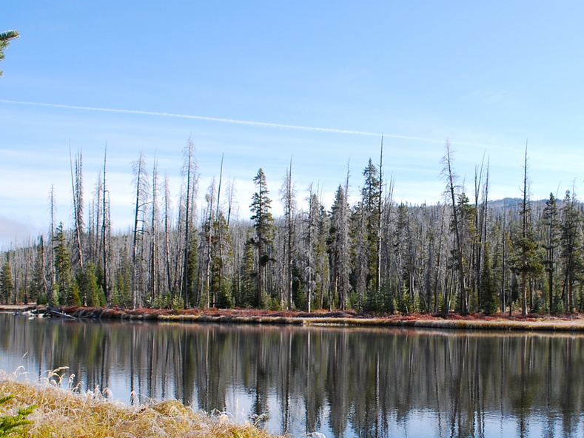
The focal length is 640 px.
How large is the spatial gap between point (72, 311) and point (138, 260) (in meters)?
15.3

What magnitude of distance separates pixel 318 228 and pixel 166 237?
16.8 m

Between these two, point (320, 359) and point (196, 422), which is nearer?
point (196, 422)

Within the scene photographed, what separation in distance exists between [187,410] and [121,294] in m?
68.3

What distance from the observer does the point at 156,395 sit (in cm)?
1767

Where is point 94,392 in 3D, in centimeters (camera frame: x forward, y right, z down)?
(1348, -395, 357)

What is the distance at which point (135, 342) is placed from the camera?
34582 millimetres

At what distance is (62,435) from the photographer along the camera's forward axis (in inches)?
359

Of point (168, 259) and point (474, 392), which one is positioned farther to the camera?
point (168, 259)

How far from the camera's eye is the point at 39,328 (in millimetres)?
45260

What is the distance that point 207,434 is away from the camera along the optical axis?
8683 mm

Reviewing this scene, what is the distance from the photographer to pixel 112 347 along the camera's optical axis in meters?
31.7

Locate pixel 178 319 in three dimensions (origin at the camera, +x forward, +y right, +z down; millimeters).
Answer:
(56219, -9470, 8725)

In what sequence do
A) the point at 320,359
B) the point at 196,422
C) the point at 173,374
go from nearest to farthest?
the point at 196,422
the point at 173,374
the point at 320,359

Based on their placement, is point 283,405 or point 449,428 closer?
point 449,428

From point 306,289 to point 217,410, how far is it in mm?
53124

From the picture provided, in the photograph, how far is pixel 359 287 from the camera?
235ft

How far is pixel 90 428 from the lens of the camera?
966 cm

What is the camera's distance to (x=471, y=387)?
61.4 feet

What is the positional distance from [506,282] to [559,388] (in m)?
58.0

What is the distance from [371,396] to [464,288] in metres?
38.9

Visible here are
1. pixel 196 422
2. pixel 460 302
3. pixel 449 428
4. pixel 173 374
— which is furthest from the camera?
pixel 460 302

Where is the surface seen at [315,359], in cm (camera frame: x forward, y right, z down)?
(2562, 98, 575)
